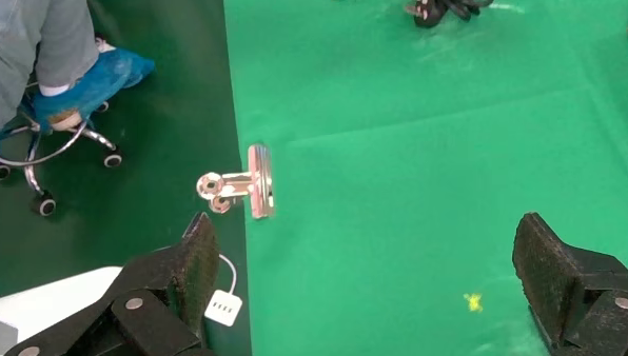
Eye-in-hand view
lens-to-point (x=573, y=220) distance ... 36.6 cm.
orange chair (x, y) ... No orange chair in view.
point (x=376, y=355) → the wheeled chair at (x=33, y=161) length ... 145.0 cm.
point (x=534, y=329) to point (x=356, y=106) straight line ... 24.9 cm.
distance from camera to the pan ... No pan in view.
